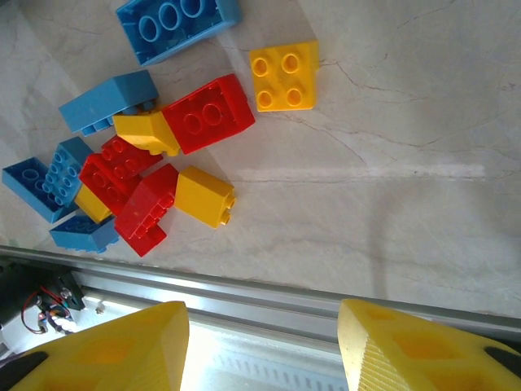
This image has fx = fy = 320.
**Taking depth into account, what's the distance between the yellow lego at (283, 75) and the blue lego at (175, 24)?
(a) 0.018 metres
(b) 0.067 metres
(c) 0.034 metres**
b

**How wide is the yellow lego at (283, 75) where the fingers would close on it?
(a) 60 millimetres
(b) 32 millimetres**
b

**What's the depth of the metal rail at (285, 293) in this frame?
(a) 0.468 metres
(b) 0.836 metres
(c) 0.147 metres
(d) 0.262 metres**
d

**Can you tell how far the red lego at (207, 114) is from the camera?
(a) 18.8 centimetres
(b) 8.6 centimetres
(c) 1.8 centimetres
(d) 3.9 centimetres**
a

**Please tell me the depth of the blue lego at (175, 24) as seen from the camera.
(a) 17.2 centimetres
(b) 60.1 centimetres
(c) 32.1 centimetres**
a

